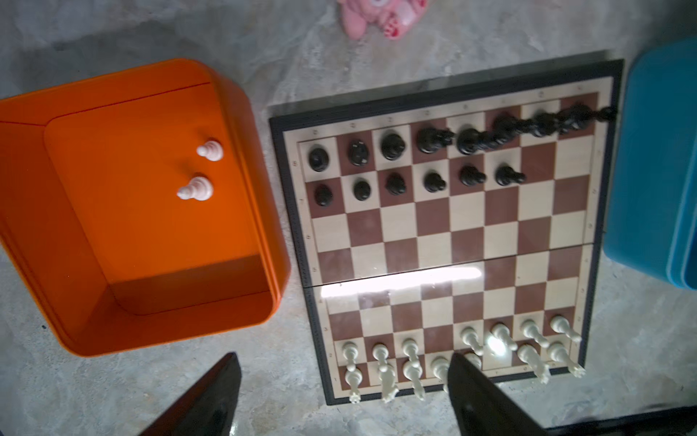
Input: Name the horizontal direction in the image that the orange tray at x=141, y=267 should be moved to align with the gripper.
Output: right
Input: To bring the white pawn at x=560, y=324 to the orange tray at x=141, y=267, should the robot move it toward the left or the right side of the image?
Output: left
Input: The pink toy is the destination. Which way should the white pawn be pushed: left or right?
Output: left
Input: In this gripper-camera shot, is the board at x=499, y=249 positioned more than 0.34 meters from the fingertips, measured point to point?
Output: no
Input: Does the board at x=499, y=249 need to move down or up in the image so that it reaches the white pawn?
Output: down
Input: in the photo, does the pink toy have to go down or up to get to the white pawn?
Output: down
